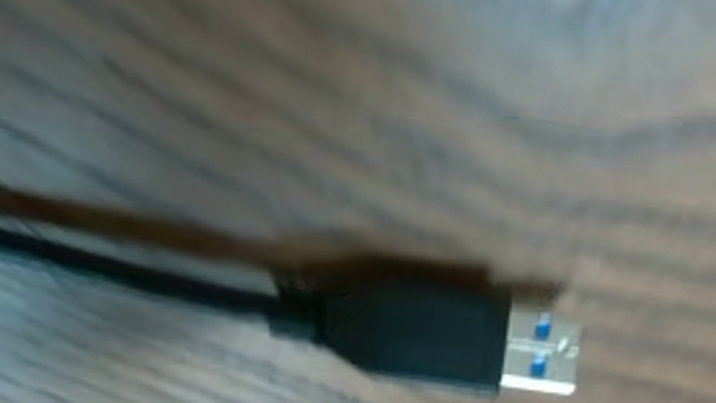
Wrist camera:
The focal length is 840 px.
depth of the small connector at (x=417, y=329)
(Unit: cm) 13.7 cm
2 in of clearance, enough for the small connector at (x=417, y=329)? yes
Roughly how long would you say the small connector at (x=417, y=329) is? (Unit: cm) 5.3 cm
